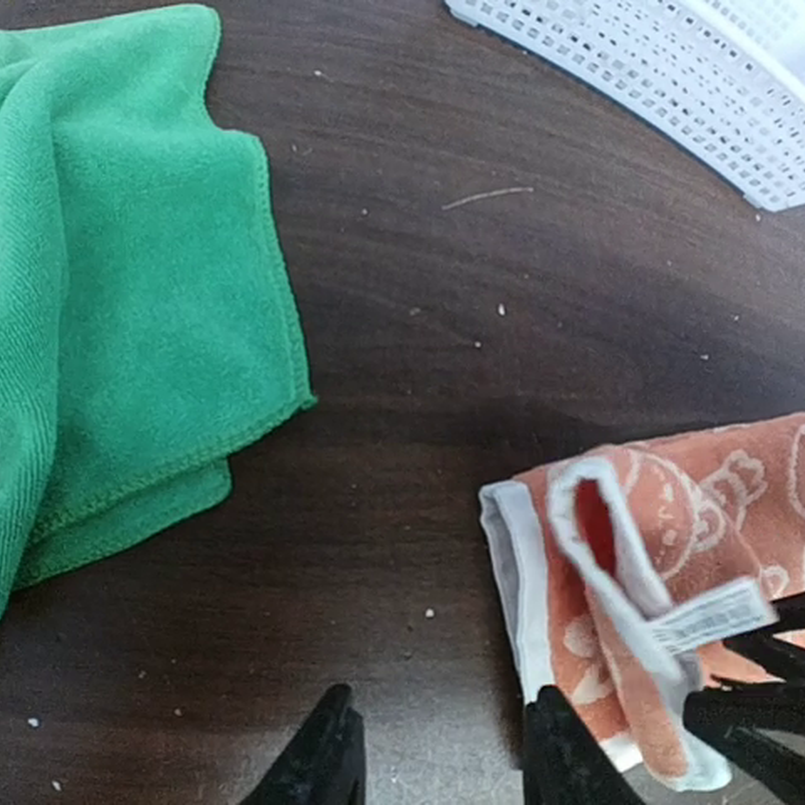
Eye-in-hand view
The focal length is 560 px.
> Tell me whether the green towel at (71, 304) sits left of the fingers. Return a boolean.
True
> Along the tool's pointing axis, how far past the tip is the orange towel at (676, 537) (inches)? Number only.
3.5
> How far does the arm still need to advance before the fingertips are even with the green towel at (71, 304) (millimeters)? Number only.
102
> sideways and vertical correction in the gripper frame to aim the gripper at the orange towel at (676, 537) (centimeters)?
8.2 right and 2.8 down
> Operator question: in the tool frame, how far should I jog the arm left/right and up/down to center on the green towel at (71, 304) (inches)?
5.1 left and 2.2 up
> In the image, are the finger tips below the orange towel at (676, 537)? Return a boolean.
True
